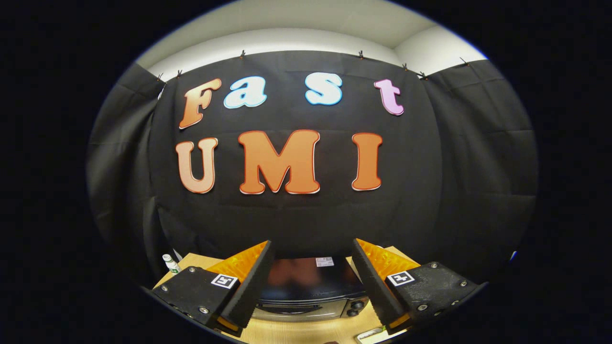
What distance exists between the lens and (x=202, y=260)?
0.53 m

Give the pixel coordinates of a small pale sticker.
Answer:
(324, 261)

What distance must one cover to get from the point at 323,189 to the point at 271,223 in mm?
284

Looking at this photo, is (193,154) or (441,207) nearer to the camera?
(193,154)

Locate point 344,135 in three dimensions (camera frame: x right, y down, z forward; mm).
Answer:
(150, -215, 651)

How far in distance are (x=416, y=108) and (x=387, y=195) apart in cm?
62.3

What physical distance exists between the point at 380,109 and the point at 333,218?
25.54 inches

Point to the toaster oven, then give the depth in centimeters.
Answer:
[311,294], 23.4 centimeters

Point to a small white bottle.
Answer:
[169,262]

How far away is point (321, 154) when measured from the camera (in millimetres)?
646

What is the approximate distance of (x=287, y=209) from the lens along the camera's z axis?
64.7cm

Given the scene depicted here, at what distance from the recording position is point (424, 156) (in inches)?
27.25

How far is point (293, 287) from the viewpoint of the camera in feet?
0.85

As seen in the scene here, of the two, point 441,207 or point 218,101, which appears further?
point 441,207

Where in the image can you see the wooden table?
[306, 332]

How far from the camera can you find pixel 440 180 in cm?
70.9

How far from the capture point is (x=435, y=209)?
71.5cm

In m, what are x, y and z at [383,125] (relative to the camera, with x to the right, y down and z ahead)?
(0.356, -0.296, 0.664)

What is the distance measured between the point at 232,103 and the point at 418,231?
1.27 metres

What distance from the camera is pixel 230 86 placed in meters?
0.59
